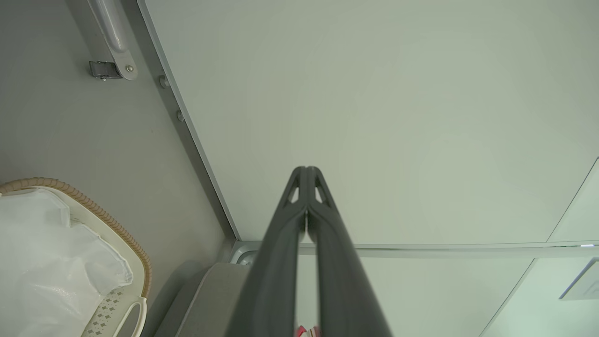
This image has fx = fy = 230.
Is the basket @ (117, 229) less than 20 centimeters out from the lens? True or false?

false

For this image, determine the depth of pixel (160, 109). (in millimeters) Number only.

640

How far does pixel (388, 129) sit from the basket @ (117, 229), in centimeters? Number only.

60.0

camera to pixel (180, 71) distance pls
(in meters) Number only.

0.574

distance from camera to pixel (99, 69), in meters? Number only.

0.452

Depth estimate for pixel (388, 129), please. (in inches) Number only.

23.1

